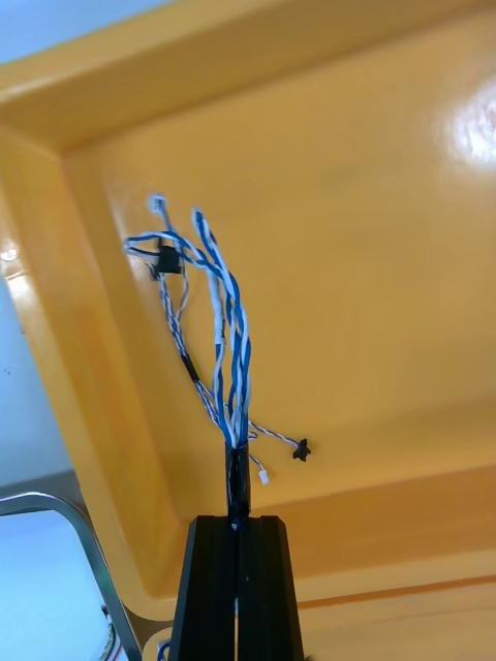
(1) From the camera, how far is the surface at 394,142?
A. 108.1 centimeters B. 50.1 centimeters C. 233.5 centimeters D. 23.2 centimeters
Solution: D.
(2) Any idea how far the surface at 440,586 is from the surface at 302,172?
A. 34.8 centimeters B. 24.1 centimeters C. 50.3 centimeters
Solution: B.
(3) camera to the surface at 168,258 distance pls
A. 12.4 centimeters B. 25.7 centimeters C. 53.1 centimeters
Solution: B.
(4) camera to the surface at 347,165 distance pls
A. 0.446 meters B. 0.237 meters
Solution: B.
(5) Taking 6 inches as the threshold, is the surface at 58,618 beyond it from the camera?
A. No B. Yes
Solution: B.
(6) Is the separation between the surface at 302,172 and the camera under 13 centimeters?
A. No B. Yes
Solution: A.
